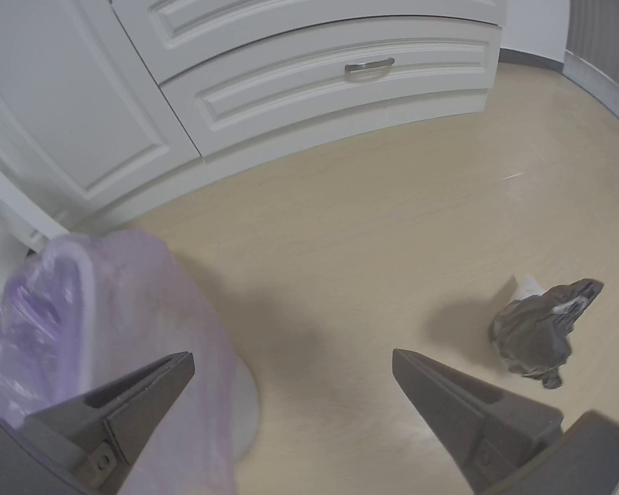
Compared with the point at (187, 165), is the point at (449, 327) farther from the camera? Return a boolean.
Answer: false
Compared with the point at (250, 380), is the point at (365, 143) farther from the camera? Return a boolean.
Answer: true
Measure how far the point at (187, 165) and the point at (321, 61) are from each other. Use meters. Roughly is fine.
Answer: about 0.37 m
